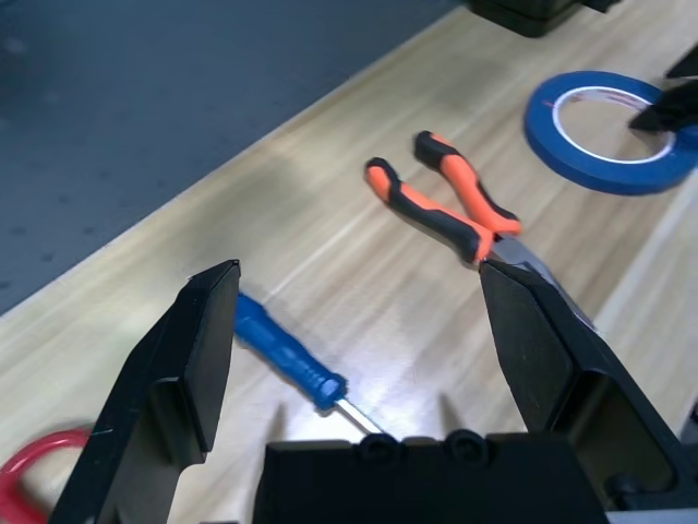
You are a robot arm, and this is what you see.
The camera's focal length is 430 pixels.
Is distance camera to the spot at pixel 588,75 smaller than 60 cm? yep
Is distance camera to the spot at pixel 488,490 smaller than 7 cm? yep
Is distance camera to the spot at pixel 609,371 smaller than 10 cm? yep
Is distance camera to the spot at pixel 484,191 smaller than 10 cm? nope
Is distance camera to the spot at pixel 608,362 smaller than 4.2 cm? nope
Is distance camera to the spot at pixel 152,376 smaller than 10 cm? yep
